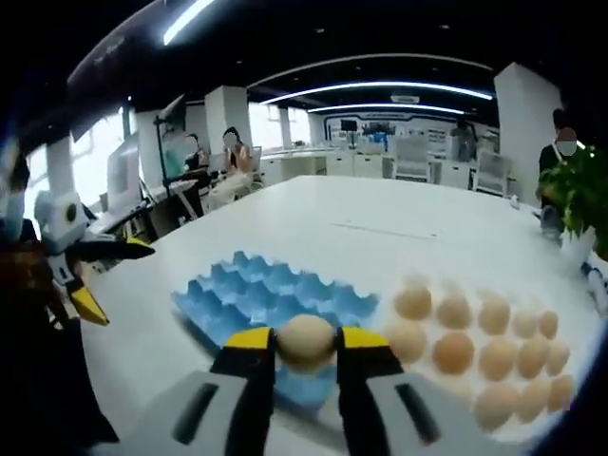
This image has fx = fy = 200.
Query: How far apart are the point at <235, 213> and the point at <410, 322> in real space, point to point, in cm? No need to be exact. Answer in JSON.
Result: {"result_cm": 59}
Query: Depth-wise, which is further back, the point at <318, 188> or the point at <338, 65>? Answer in JSON.
Result: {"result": "point at <338, 65>"}
Query: What's the camera depth reading for the point at <235, 213>, in cm? No need to be exact. Answer in JSON.
Result: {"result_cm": 62}
Query: Camera-wise, the point at <365, 107> or the point at <410, 322>, which is closer? Answer in JSON.
Result: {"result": "point at <410, 322>"}
